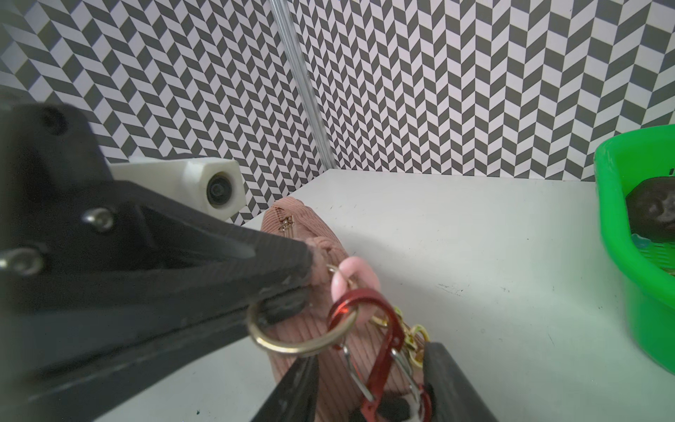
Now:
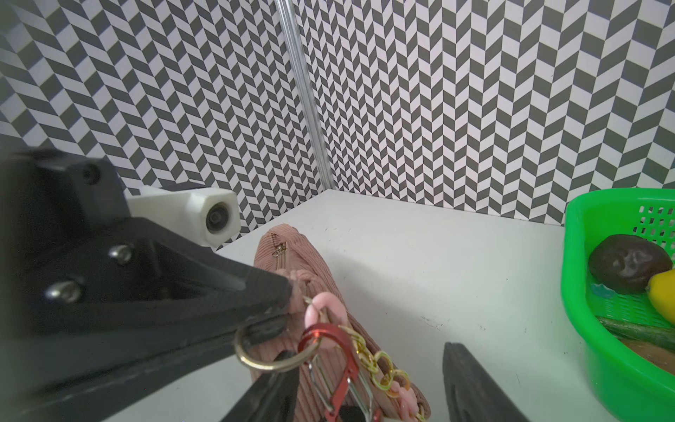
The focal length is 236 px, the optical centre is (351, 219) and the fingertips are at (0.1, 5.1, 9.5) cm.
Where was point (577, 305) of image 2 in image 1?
[623, 246]
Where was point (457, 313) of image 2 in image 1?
[478, 277]
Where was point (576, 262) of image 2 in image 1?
[615, 203]
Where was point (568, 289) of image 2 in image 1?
[611, 232]
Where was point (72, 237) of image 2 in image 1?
[32, 201]
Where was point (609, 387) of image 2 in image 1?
[659, 334]
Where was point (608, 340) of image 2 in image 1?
[664, 279]
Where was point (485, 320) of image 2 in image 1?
[508, 282]
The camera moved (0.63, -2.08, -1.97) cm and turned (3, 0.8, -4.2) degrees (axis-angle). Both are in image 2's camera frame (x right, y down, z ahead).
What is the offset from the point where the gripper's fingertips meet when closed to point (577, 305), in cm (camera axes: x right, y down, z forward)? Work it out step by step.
In image 1: (623, 246)
Lens distortion: small
Corrected for the turn = (623, 246) rotated by (-3, -0.8, 4.2) degrees = (615, 278)
Disparity in x = 615 - 577 = 38 px
Pixels from centre = 615 - 351 = 264 px
Depth = (focal length · move right - pixels from centre · move ahead) / disparity = (236 · 0.63 - 264 · (-1.97)) / 38 = (148.68 - (-520.08)) / 38 = 668.76 / 38 = 17.6 cm
Right of the camera ≈ 16.8 cm
Down from the camera ≈ 6.0 cm
From the fingertips = (right, down, depth) - fingertips = (16.8, 6.0, 17.6) - (0.1, 5.1, 9.5) = (16.7, 0.9, 8.1) cm
Would the fingertips close on that exact spot? no
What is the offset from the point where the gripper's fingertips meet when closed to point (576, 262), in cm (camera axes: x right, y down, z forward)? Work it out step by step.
In image 1: (615, 203)
Lens distortion: small
Corrected for the turn = (615, 203) rotated by (-3, -0.8, 4.2) degrees = (608, 234)
Disparity in x = 608 - 576 = 32 px
Pixels from centre = 608 - 351 = 257 px
Depth = (focal length · move right - pixels from centre · move ahead) / disparity = (236 · 0.63 - 257 · (-1.97)) / 32 = (148.68 - (-506.29)) / 32 = 654.97 / 32 = 20.5 cm
Right of the camera ≈ 19.5 cm
Down from the camera ≈ 3.4 cm
From the fingertips = (right, down, depth) - fingertips = (19.5, 3.4, 20.5) - (0.1, 5.1, 9.5) = (19.4, -1.7, 11.0) cm
Would the fingertips close on that exact spot? no
